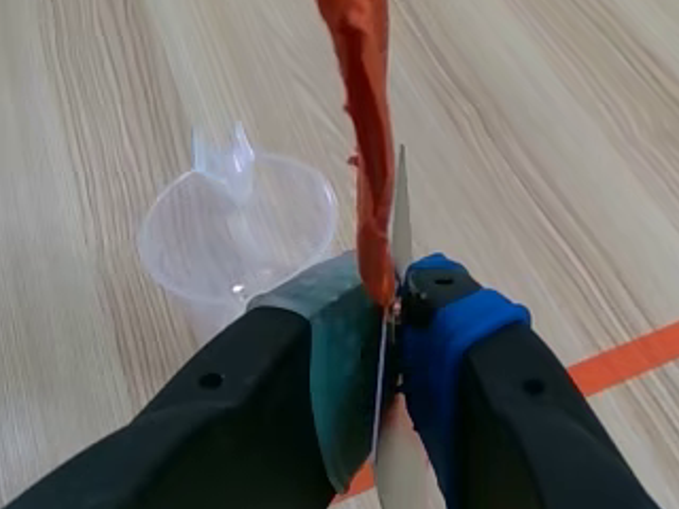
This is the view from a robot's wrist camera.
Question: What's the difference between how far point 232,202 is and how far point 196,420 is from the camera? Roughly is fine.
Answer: 360 millimetres

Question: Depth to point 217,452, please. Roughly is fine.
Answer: 84 millimetres

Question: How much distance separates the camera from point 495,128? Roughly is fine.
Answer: 554 millimetres

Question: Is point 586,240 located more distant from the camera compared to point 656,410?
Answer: yes

